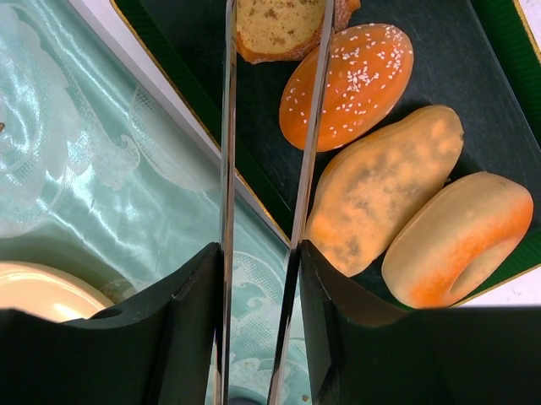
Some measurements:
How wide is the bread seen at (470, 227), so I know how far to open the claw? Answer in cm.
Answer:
9.2
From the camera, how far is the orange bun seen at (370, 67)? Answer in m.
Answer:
0.167
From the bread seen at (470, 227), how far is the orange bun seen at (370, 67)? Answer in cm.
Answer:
9.7
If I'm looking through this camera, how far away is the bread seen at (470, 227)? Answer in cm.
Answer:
17.0
